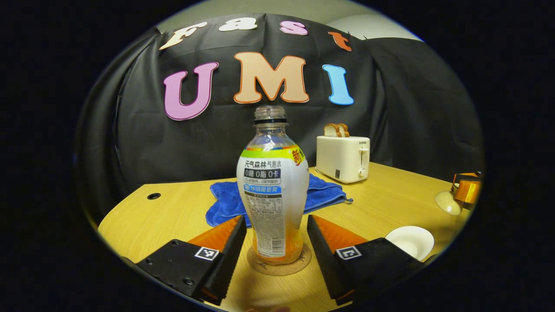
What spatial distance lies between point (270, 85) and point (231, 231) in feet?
2.093

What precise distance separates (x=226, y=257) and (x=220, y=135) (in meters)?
0.538

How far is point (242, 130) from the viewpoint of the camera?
557mm

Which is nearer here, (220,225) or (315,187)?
(220,225)

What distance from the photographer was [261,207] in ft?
0.320

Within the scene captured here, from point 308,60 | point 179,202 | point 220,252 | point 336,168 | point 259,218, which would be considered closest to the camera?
point 220,252

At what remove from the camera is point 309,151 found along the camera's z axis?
0.667 m

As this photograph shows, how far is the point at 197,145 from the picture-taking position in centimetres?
50.7

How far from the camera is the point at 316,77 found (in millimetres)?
610

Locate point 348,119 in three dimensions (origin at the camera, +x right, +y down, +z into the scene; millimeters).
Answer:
(390, -243, 663)

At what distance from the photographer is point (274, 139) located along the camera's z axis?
10.0 centimetres

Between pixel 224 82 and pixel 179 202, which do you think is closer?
pixel 179 202

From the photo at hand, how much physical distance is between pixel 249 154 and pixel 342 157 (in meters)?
0.372

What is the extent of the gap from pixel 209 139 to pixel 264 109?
19.69 inches

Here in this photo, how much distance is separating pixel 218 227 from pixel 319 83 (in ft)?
2.568

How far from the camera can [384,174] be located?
440 millimetres

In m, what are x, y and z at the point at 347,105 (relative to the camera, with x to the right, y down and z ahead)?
(0.395, -0.336, 0.653)

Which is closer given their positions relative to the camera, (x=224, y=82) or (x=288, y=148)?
(x=288, y=148)

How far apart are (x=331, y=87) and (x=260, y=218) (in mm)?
783

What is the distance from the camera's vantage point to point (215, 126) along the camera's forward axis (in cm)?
51.8

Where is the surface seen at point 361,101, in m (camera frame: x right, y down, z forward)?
(0.508, -0.393, 0.661)

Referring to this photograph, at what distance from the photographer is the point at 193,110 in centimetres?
47.2

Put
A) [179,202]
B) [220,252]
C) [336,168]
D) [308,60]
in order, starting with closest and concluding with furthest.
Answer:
[220,252]
[179,202]
[336,168]
[308,60]
